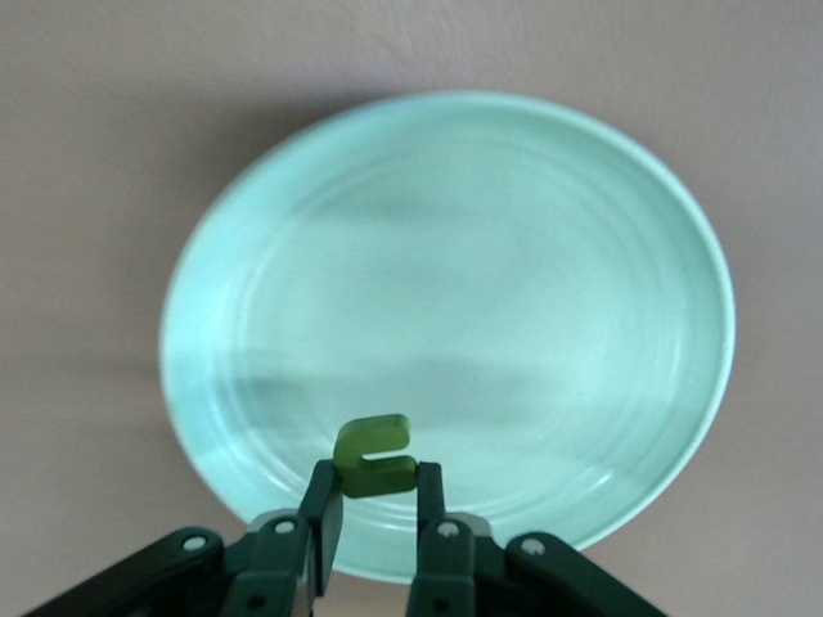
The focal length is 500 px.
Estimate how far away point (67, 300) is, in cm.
18.4
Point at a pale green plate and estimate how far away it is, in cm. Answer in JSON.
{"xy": [476, 264], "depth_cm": 18.0}
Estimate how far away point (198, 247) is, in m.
0.151
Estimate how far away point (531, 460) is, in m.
0.214
